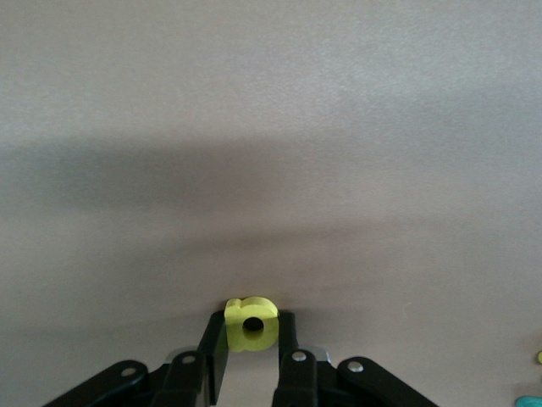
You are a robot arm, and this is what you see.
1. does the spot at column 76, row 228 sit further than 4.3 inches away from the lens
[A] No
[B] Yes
[B]
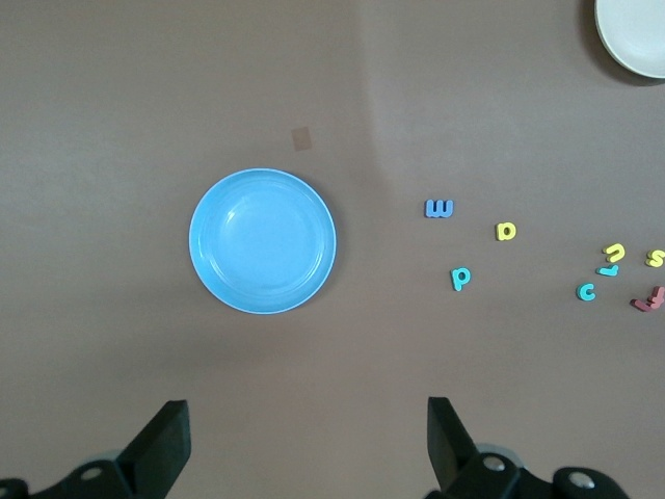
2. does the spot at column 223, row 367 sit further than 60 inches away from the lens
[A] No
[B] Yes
[A]
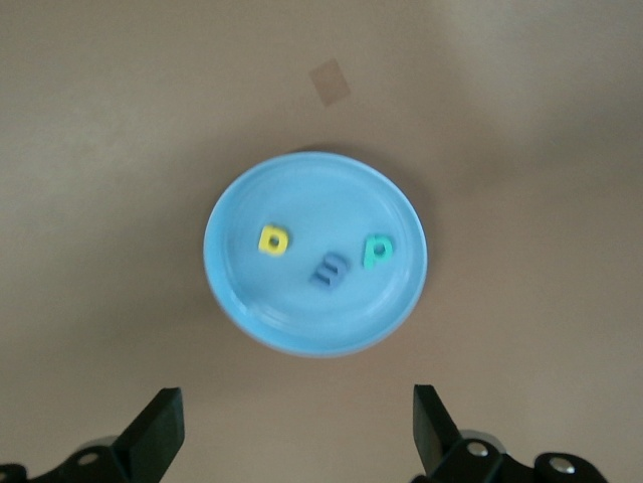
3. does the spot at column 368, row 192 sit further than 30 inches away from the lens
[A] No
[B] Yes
[A]
